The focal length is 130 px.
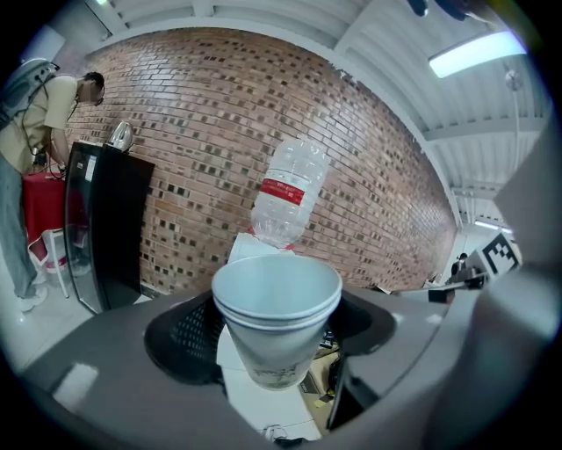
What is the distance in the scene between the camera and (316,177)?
0.479 m

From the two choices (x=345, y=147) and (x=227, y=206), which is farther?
(x=345, y=147)

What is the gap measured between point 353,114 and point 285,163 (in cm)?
97.4

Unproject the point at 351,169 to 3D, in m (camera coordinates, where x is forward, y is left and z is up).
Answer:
(0.911, -0.553, 0.426)

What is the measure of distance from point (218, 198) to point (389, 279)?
2016mm

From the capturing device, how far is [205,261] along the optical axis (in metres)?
0.819

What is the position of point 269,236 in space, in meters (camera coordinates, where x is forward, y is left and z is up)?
(0.511, 0.043, -0.049)

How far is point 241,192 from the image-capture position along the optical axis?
0.785 m

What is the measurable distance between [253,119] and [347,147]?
2.326ft

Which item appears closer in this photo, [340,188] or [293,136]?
[293,136]

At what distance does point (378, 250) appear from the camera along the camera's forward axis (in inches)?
45.07

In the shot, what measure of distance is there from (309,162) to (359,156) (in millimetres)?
768

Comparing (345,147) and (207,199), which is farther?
(345,147)

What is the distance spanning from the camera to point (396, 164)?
1.016 metres

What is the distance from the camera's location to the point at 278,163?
0.474 m

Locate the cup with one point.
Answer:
[277,316]

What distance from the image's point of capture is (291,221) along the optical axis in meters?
0.490

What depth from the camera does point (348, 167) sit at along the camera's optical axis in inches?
35.54
